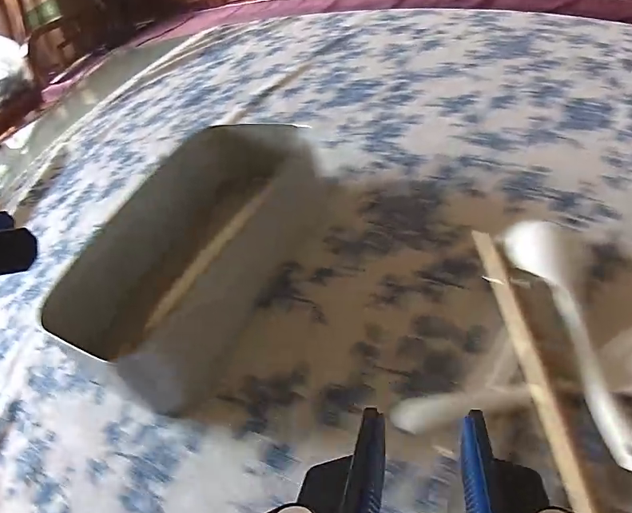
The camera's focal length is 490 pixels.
Ranking point (385, 363) and point (346, 497) by depth, the farther comes out as point (385, 363).
A string stretched from point (385, 363) to point (296, 439) would measure 61 millimetres.
Point (610, 174) sits 305 millimetres from the camera.
Of the pair point (296, 439) and point (519, 109), the one farther out is point (519, 109).
Of the two, point (40, 93) and point (309, 45), the farther is point (40, 93).
